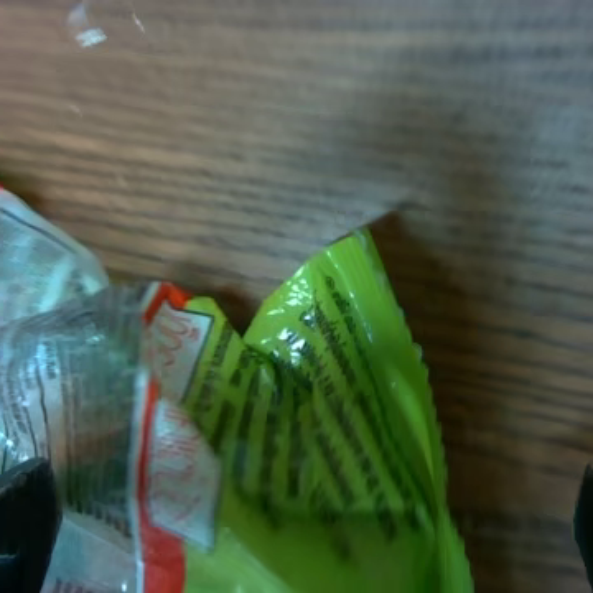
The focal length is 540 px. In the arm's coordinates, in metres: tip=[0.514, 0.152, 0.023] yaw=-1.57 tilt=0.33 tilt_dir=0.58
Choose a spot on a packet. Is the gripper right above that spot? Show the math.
Packet: pixel (241, 447)
Spot straight below the gripper: (313, 490)
Gap right in the image ≈ -0.011 m
Gap up in the image ≈ 0.009 m
Image right, in the arm's axes = (cos(yaw), sin(yaw)) = (cos(-1.57), sin(-1.57)) = (0.001, -1.000)
Image up, in the arm's axes = (-sin(yaw), cos(yaw)) = (1.000, 0.001)
Move = gap right × image right + gap up × image up = -0.011 × (0.001, -1.000) + 0.009 × (1.000, 0.001) = (0.009, 0.011) m
New position = tip + move = (0.514, 0.152) + (0.009, 0.011) = (0.523, 0.163) m
Length of the move = √(0.009² + 0.011²) = 0.014 m
Lined up (within 0.02 m)? 0.014 < 0.02, so yes
